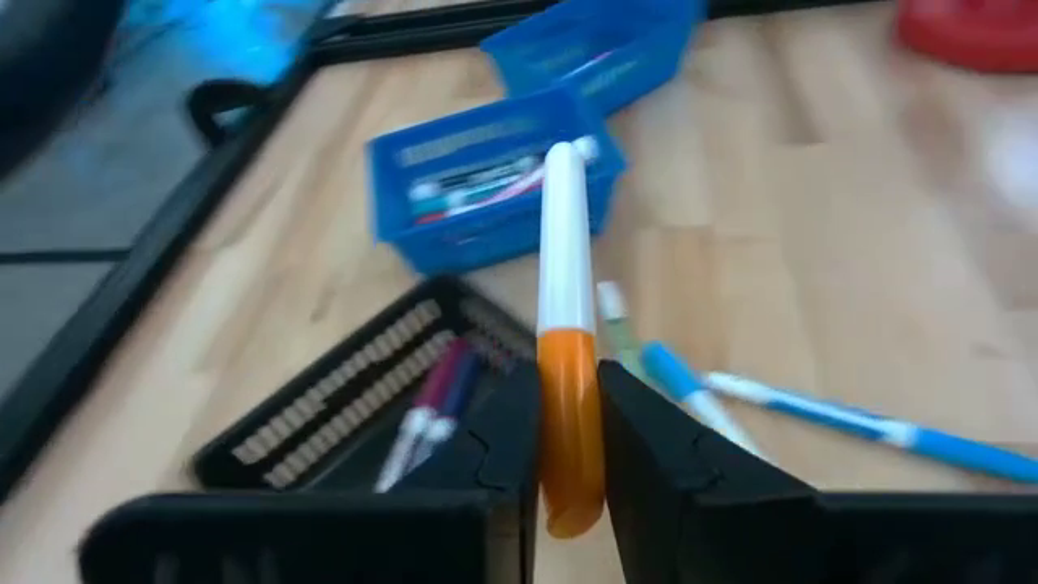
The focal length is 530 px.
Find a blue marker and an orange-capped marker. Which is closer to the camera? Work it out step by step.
Blue marker: pixel (964, 453), depth ≈ 22.0 cm
Orange-capped marker: pixel (571, 430), depth ≈ 9.3 cm
Depths: 9.3 < 22.0
Closer: orange-capped marker
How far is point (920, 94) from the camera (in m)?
0.390
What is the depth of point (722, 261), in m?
0.320
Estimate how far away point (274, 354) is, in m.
0.335
